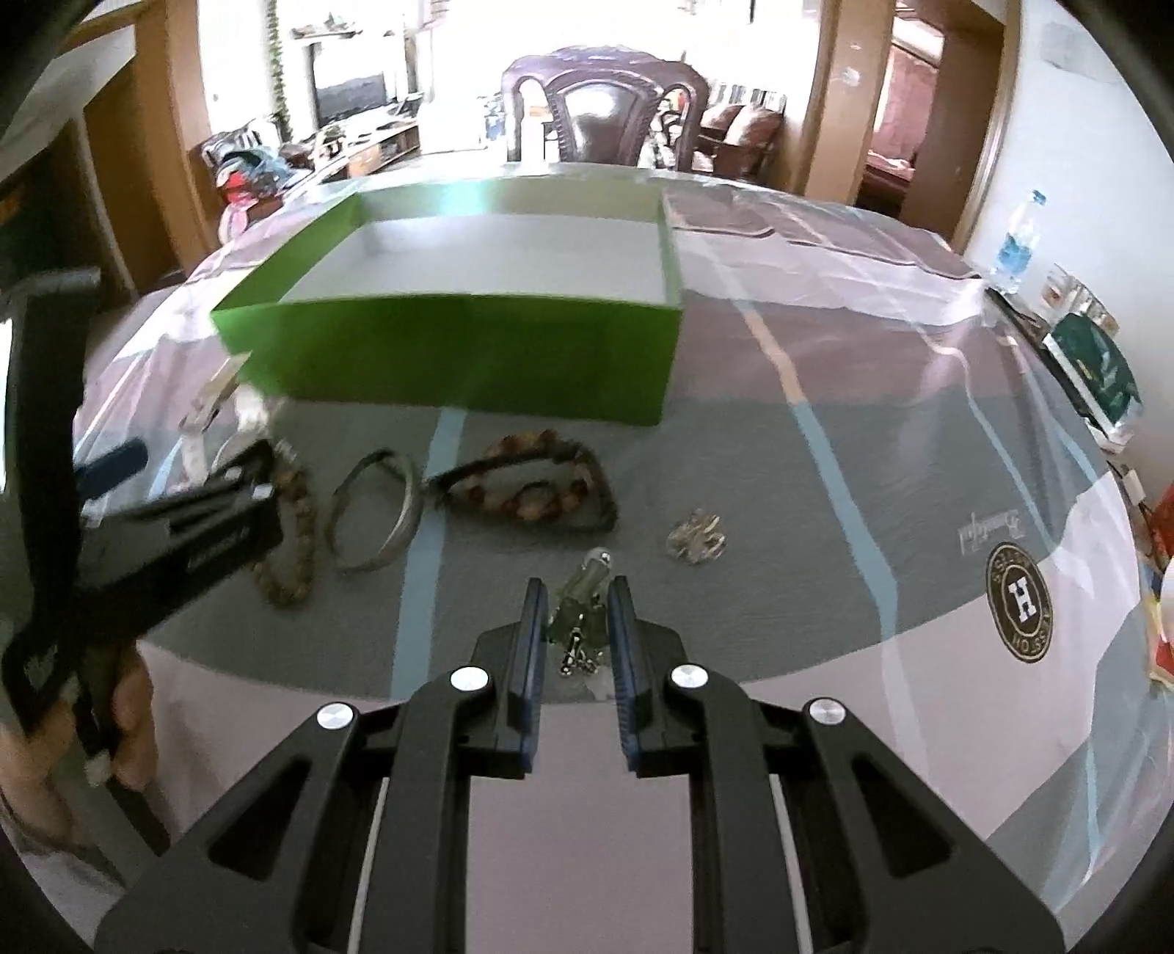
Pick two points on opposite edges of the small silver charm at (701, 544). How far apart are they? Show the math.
True size ≈ 2.2 cm
Opposite edges: (682, 522), (714, 558)
Size in the image = √((714 - 682)² + (558 - 522)²) = 48 px
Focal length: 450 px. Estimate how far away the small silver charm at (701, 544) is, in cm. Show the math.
Depth = focal length · true size / size in the image = 450 · 2.2 / 48 = 20.6 cm
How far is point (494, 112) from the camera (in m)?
3.461
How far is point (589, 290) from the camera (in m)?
0.316
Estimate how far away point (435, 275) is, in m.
0.332
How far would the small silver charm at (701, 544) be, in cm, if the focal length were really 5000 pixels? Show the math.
Depth = focal length · true size / size in the image = 5000 · 2.2 / 48 = 229.2 cm
